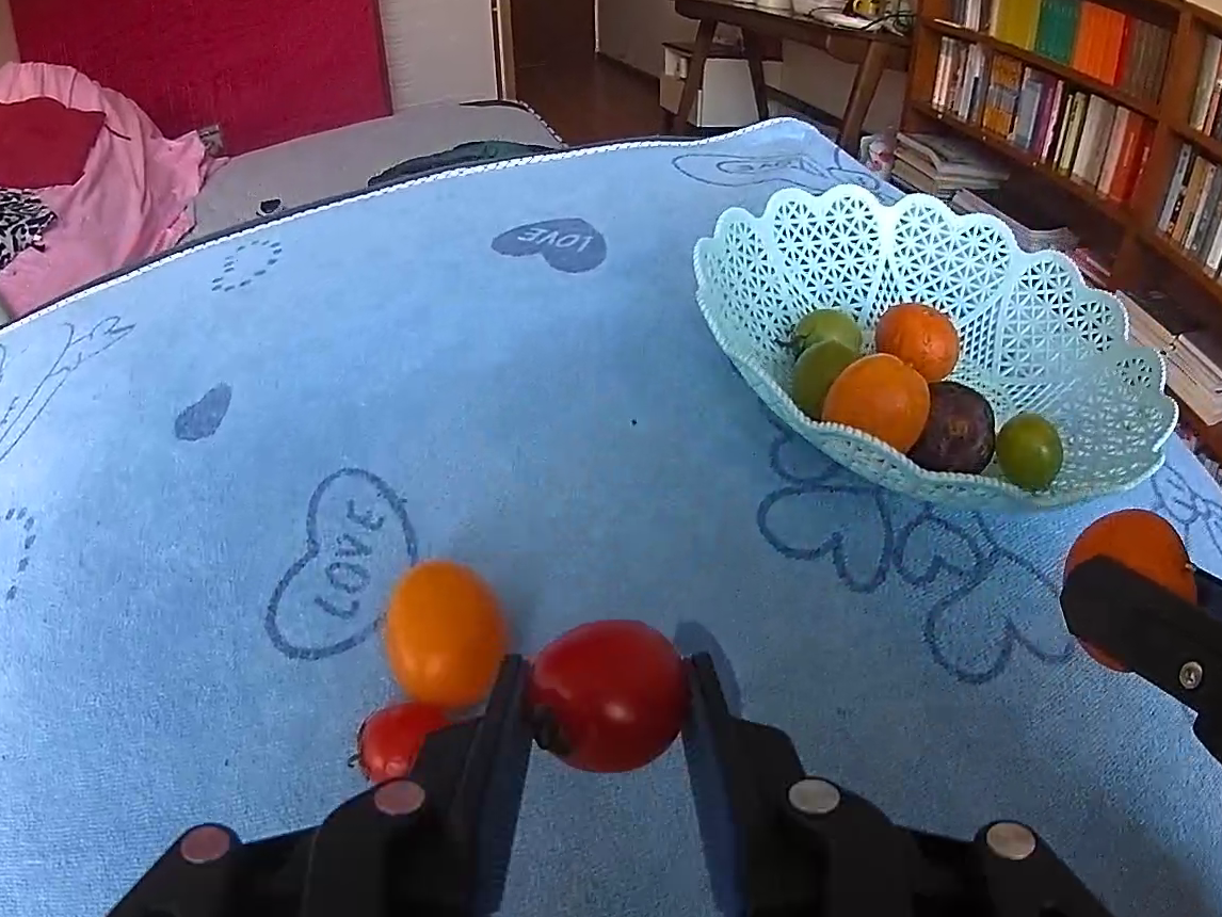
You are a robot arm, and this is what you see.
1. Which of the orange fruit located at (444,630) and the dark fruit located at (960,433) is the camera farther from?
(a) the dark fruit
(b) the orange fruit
(a) the dark fruit
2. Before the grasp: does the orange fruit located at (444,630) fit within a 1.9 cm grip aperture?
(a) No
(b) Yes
(a) No
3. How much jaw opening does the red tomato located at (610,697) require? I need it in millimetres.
27 mm
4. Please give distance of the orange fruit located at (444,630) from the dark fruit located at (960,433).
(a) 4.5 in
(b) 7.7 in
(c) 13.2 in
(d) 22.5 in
(b) 7.7 in
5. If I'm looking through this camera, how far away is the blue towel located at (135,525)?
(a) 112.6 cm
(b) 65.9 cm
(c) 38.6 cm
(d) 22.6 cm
(d) 22.6 cm
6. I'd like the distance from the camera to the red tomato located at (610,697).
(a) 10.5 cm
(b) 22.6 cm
(a) 10.5 cm
